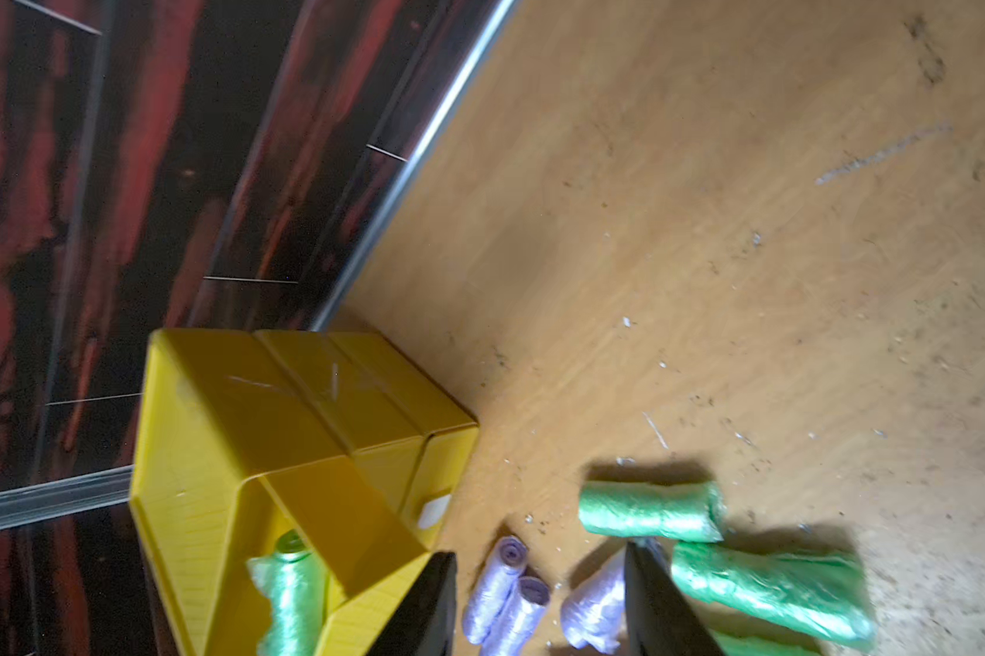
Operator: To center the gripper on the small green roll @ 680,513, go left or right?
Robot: right
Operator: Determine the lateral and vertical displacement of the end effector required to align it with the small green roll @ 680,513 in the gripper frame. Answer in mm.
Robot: 106 right, 136 down
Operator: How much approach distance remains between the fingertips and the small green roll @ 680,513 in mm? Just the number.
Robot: 140
